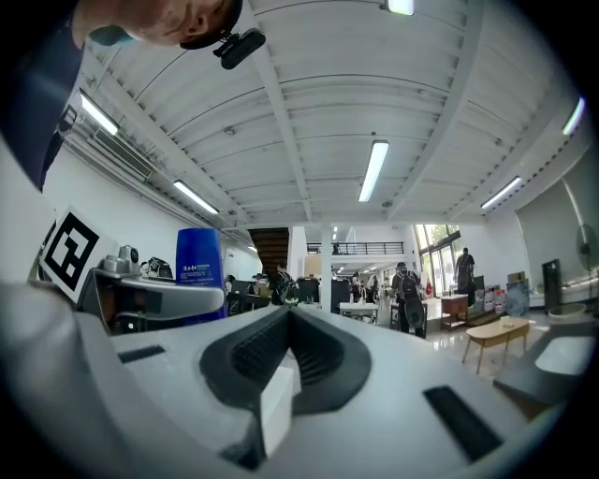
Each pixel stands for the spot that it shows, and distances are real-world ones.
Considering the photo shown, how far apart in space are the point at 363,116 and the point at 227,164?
2004 mm

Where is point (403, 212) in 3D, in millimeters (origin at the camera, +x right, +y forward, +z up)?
(2762, 2932, 678)

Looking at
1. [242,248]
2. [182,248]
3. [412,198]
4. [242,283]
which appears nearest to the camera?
[182,248]

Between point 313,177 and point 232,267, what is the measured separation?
4076 mm

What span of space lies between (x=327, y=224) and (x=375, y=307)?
6.759 feet

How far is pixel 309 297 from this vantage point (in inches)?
110.89

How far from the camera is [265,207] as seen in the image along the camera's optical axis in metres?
3.286

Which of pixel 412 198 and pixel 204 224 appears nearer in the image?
pixel 412 198

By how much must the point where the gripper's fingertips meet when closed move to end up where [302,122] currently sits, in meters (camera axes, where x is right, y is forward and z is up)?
(0.133, 1.244, 1.415)

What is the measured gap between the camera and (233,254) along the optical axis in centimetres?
490.0

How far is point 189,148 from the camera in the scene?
5.312ft

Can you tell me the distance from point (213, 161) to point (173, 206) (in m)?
1.599

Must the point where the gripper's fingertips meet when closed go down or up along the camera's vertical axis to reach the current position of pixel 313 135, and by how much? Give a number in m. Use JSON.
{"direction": "up", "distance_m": 1.356}

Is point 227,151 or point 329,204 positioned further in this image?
point 329,204

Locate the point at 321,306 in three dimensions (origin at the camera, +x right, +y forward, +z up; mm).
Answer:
(539, 2410, -1205)

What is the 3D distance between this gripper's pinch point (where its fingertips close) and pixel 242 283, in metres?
3.738

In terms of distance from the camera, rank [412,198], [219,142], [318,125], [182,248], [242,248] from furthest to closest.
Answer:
[242,248] → [412,198] → [219,142] → [318,125] → [182,248]

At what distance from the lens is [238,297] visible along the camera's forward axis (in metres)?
2.781

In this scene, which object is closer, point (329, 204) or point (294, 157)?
point (294, 157)

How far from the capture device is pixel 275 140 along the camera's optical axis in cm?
161.9

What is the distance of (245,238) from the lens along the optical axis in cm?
475.2

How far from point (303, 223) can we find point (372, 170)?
82.66 inches

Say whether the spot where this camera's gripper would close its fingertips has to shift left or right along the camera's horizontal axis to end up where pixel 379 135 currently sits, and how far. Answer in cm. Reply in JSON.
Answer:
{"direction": "right", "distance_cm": 108.9}

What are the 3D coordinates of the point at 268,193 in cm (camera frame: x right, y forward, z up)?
(-47.4, 273.3, 94.3)

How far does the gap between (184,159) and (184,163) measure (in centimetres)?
5.9

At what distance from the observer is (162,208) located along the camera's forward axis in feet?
8.388

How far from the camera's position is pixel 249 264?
5.363 m
